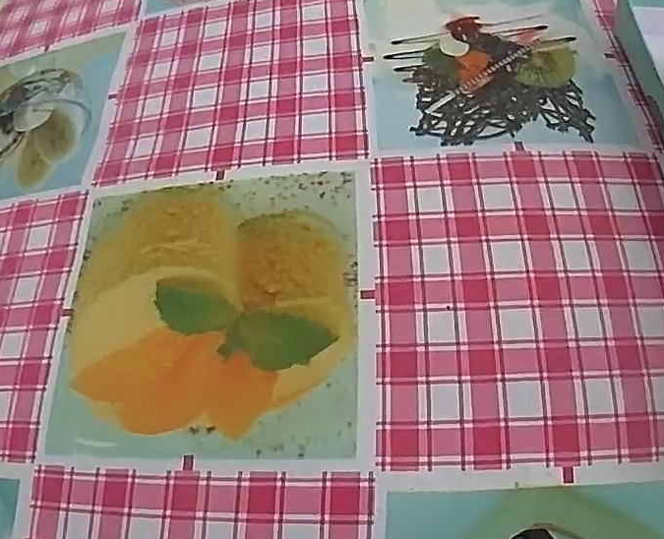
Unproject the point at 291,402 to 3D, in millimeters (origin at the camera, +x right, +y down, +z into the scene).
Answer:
(-13, 44, 195)

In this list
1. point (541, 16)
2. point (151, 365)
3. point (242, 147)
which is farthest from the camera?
point (541, 16)

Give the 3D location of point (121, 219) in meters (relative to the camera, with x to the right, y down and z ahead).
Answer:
(-0.088, -0.022, 0.244)

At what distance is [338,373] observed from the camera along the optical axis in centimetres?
19.8

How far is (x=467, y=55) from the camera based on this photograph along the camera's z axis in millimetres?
268

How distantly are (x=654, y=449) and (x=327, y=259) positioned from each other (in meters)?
0.133

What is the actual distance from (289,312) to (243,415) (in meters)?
0.040

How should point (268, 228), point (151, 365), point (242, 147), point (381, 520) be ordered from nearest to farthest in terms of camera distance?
point (381, 520), point (151, 365), point (268, 228), point (242, 147)

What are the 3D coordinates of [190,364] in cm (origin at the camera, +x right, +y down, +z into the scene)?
(-5.0, 3.3, 20.7)

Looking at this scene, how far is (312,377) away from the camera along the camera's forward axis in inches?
7.81

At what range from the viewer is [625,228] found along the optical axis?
0.212 metres

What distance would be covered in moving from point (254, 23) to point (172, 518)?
243 mm

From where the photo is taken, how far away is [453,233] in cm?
22.0

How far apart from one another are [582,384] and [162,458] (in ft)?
0.468

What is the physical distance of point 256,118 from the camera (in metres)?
0.263

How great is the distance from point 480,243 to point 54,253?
175 millimetres

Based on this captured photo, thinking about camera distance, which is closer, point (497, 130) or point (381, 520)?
point (381, 520)

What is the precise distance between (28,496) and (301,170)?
0.165m

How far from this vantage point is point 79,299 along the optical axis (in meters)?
0.227

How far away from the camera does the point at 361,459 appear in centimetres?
18.2

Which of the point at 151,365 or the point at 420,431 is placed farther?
the point at 151,365

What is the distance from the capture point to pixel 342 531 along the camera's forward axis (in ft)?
0.559

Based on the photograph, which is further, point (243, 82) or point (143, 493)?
point (243, 82)
